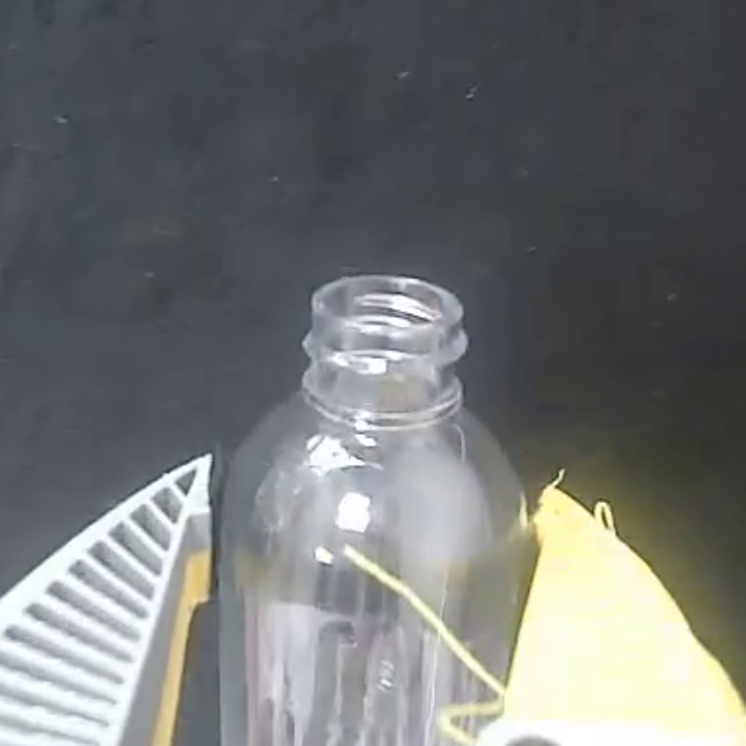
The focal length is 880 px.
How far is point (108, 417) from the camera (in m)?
0.20
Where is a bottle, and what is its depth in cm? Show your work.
Pixel: (373, 468)
Edge pixels: (221, 558), (532, 558)
Span in the image = 532 - 221 = 311 px
Physical span ≈ 4.1 cm
Distance = focal length × physical span / span in the image = 880 × 4.1 / 311 = 11.6 cm
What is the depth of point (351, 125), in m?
0.20
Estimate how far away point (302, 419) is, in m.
0.12
